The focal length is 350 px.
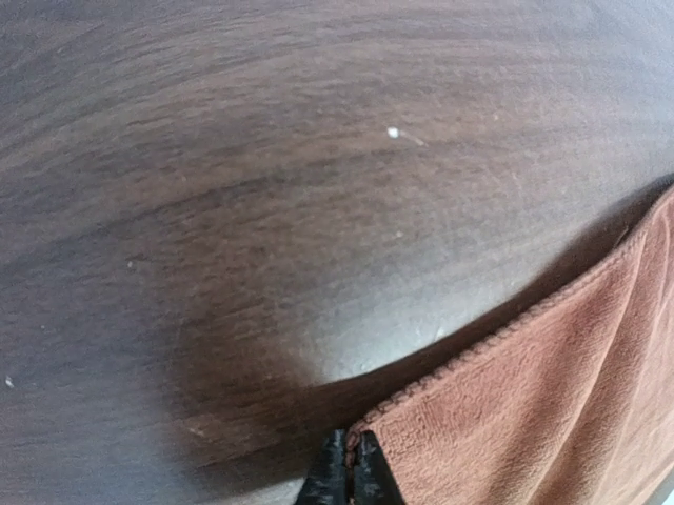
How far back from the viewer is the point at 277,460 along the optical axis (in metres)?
0.091

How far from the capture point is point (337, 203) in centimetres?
8.8

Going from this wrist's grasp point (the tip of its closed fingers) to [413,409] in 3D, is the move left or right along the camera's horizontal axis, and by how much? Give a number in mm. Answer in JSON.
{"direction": "right", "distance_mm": 19}

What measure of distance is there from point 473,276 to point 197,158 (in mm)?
83

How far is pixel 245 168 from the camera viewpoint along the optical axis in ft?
0.265

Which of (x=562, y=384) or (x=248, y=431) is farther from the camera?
(x=562, y=384)

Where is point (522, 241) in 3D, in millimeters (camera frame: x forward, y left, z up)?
(107, -59, 7)

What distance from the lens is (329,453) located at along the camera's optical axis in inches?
3.08

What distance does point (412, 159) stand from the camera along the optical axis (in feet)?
0.304

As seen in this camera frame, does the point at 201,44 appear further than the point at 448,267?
No

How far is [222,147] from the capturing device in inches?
3.09

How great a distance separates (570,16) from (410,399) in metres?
0.170

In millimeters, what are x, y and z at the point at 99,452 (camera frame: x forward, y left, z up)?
(75, 71, -55)

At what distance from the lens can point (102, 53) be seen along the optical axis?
0.215 ft

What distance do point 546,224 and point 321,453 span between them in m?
0.102

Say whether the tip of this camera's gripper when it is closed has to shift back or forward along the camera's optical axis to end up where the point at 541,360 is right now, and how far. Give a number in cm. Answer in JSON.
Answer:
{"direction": "forward", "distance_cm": 1.7}

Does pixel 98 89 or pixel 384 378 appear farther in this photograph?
pixel 384 378

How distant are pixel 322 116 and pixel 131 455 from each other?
10.7cm

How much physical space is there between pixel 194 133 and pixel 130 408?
7.3cm

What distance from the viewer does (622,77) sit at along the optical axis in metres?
0.122

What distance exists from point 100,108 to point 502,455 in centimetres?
16.8

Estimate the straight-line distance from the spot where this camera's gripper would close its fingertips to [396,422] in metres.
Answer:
0.016

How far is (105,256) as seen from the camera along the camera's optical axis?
0.238 feet

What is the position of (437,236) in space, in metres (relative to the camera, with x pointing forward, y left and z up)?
(0.097, -0.026, 0.008)

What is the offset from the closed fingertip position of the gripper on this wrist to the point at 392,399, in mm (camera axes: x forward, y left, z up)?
(5, -13, 13)
